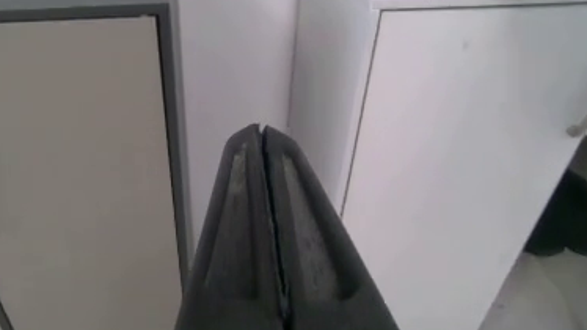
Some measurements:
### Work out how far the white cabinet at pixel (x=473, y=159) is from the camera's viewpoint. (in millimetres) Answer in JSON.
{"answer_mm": 566}

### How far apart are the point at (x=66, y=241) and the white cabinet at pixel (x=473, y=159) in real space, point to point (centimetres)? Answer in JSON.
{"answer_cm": 44.0}

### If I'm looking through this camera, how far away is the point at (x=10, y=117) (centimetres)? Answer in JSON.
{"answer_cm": 43.2}

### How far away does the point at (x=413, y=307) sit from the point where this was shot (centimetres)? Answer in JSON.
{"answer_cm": 74.3}

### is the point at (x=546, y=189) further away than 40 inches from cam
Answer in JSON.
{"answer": false}

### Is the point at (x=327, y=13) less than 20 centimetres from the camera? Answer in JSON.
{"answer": false}

